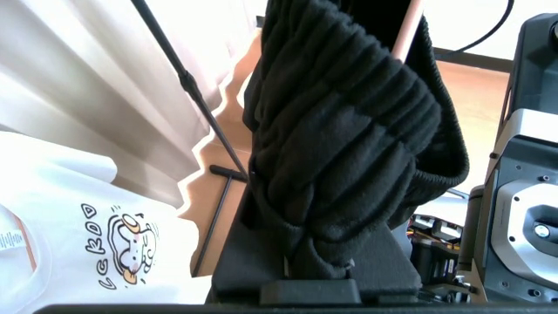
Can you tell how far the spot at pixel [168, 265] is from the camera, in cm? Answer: 75.4 cm.
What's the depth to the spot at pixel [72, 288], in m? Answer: 0.407 m.
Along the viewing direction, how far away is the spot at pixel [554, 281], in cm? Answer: 37.1 cm.
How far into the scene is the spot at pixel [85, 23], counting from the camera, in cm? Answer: 70.3 cm.
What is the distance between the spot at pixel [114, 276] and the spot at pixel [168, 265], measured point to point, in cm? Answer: 24.1 cm.
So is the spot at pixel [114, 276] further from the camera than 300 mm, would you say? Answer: Yep.
